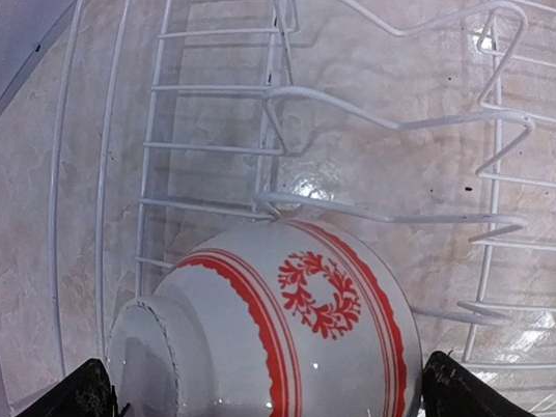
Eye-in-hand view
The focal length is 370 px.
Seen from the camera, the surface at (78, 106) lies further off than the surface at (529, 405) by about 1.8 inches.
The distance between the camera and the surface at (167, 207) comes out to 8.0 inches.
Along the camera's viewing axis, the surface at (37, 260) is 8.9 inches out.
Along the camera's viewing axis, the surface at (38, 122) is 8.7 inches out.
